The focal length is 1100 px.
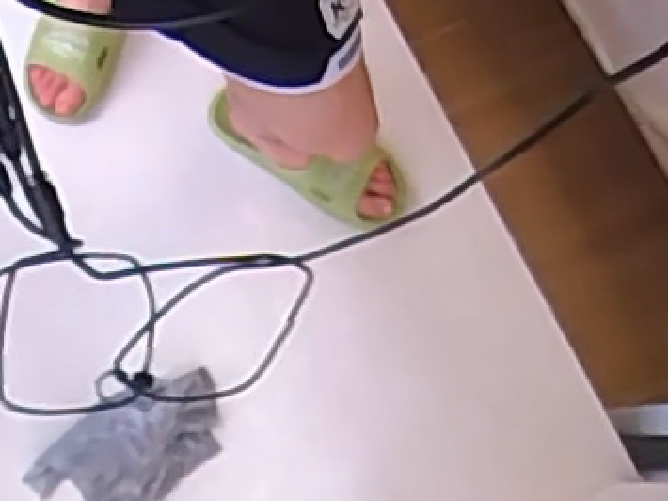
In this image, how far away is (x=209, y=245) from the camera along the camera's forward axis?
135.6 centimetres

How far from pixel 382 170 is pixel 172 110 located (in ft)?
0.935

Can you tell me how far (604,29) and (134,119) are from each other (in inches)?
32.20

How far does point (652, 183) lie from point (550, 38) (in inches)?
12.65

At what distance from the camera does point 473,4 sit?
80.21 inches

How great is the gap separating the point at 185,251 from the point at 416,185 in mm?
297

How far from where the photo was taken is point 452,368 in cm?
129.2

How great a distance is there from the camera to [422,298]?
1.308 m

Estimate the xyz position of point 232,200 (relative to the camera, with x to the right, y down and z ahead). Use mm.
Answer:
(-127, -63, 1368)

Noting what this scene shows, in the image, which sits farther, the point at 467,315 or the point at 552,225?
the point at 552,225

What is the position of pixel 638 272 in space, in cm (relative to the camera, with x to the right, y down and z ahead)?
(54.3, 3.8, 197.2)

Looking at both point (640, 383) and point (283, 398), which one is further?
point (640, 383)

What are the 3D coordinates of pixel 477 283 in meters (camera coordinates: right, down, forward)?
(0.170, 0.038, 1.309)

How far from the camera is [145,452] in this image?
49.26 inches

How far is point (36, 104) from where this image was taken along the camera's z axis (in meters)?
1.312

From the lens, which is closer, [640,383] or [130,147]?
[130,147]

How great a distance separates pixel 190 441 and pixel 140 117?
404 millimetres

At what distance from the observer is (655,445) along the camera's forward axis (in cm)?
133.9

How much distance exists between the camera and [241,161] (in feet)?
4.510

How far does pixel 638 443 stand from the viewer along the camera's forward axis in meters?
1.357

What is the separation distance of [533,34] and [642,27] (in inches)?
14.46
